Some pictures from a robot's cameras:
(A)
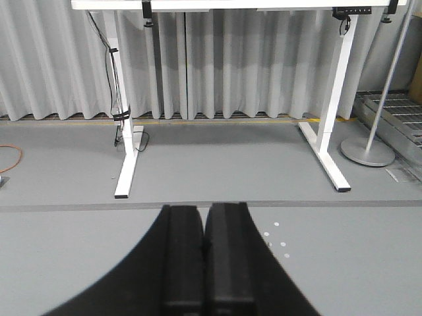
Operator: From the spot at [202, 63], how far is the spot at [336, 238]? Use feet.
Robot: about 3.9 ft
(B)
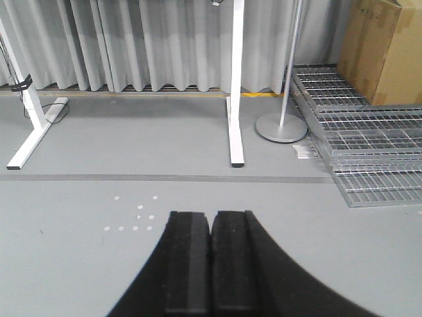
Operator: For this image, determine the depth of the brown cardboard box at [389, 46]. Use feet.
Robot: about 4.7 ft
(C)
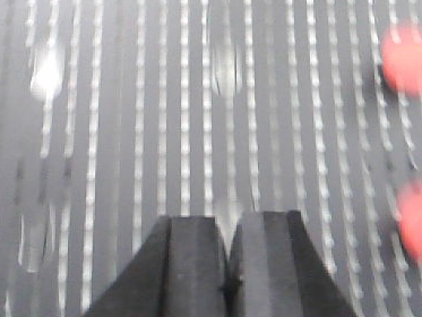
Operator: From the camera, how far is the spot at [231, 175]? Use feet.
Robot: about 1.2 ft
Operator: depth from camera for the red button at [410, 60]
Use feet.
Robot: about 1.2 ft
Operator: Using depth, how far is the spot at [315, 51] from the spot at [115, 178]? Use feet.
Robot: about 0.5 ft
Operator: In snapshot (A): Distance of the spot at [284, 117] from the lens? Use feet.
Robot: about 7.1 ft
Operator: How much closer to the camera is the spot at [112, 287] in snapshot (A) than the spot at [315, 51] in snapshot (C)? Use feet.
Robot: 1.0 ft
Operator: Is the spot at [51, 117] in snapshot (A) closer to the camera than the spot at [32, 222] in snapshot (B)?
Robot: no
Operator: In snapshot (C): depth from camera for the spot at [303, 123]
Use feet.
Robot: about 1.3 ft
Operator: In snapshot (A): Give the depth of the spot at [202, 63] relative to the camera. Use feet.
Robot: about 6.4 ft
